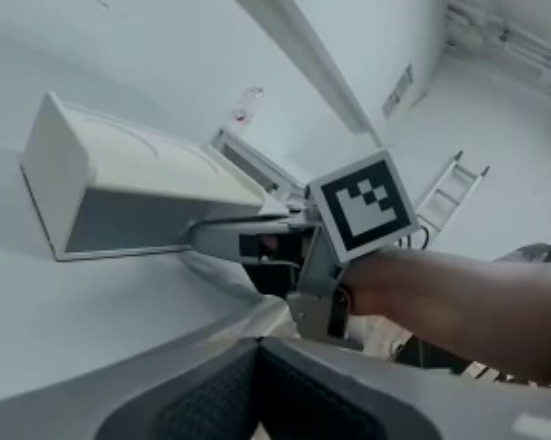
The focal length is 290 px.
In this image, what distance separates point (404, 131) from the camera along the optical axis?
315.7cm

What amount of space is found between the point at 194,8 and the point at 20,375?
1.290m

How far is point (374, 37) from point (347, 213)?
2075 mm

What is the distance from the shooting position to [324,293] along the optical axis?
0.748 ft

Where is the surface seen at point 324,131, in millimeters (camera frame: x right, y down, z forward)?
(415, -750, 2351)

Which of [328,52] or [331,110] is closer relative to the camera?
[328,52]

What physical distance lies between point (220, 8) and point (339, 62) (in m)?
0.865

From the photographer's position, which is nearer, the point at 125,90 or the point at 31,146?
the point at 31,146

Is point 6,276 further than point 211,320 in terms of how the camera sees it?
No

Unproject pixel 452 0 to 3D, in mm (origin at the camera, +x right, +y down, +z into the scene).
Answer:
(1716, -2065, 2086)

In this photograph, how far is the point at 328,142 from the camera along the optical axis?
2.533 metres

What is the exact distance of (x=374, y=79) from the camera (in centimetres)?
209.3

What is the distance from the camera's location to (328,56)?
1.568m

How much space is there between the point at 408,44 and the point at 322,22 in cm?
132.3

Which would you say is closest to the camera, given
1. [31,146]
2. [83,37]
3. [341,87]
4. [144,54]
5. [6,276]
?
[6,276]

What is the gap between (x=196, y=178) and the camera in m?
0.283

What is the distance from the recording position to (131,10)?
0.812 meters

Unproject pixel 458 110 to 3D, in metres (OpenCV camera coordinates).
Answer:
(2.095, -1.230, 2.859)

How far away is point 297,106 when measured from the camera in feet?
6.186

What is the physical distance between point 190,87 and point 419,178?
2757mm

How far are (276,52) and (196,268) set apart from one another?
1522mm

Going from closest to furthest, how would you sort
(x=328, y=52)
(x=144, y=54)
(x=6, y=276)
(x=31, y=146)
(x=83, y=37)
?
(x=6, y=276) → (x=31, y=146) → (x=83, y=37) → (x=144, y=54) → (x=328, y=52)

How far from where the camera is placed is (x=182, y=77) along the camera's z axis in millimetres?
1154
